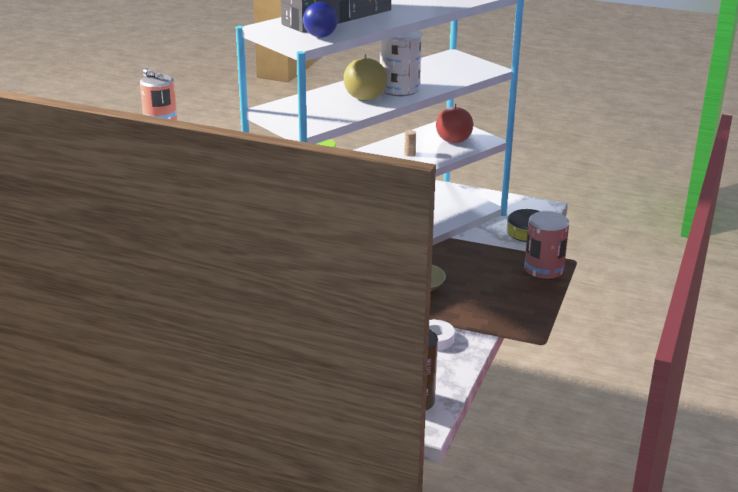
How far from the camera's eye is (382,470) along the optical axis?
141.4 centimetres

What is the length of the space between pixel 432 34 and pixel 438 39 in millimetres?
80

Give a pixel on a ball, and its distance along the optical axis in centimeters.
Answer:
(320, 19), 169.6 centimeters

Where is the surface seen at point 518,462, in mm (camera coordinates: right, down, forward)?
(367, 531, 2586)

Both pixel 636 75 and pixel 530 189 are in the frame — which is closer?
pixel 530 189

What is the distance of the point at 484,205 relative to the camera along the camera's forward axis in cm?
219.1

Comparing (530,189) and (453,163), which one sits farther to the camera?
(530,189)

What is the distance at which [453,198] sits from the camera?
7.275 feet

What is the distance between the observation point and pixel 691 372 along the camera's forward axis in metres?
2.917

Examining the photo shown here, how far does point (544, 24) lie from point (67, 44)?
98.31 inches

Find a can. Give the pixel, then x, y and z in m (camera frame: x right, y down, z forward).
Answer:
[402, 63], at (0.060, -0.325, 1.879)

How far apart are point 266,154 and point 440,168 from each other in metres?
0.795

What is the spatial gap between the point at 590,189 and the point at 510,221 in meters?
1.905

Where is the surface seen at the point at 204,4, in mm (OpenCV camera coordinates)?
(-928, -1356, 5933)

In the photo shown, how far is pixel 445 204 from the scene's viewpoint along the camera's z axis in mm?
2196

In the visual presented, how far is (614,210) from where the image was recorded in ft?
12.363

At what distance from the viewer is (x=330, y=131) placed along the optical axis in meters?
1.777

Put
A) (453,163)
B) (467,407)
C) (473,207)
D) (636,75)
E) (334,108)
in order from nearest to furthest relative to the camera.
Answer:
(467,407) → (334,108) → (453,163) → (473,207) → (636,75)

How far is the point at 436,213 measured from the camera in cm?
215.9
